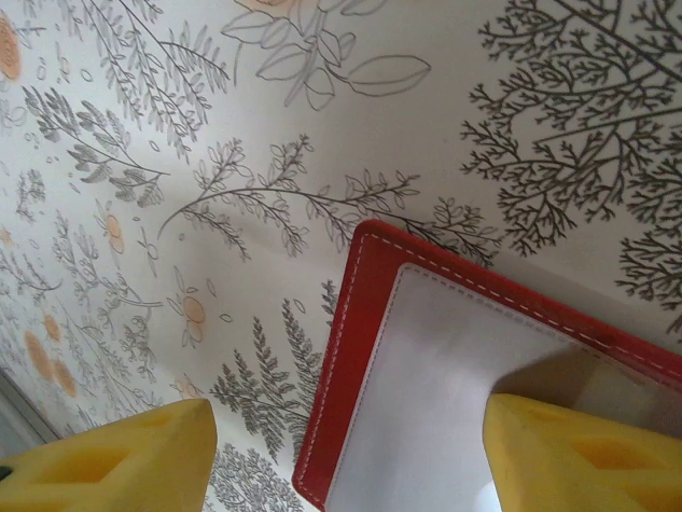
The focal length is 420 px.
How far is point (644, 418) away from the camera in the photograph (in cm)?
8.0

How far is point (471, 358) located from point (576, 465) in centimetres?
3.7

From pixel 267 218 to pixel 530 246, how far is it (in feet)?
0.25

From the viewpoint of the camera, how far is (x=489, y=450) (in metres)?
0.09

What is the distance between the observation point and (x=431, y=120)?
3.55 inches

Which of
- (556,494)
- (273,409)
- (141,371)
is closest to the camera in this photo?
(556,494)

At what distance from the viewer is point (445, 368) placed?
4.04 inches

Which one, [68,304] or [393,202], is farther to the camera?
[68,304]

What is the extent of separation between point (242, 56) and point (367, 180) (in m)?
0.05

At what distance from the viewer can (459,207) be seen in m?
0.09

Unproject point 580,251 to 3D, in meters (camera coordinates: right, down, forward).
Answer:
(0.046, -0.001, 0.081)

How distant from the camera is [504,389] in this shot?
95 mm

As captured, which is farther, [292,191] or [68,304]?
[68,304]

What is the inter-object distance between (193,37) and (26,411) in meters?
0.40

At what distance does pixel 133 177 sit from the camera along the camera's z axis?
0.17 meters

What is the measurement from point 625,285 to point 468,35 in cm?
5.6

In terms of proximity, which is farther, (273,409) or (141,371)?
(141,371)

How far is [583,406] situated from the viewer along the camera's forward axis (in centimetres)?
8.6

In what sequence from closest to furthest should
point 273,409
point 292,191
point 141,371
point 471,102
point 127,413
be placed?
point 471,102
point 292,191
point 273,409
point 141,371
point 127,413

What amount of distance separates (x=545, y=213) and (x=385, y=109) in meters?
0.04

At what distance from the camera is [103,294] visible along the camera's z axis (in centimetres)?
21.2

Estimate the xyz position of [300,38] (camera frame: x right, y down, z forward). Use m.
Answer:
(-0.010, -0.054, 0.104)

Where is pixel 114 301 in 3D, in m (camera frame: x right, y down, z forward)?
(-0.111, 0.022, 0.206)
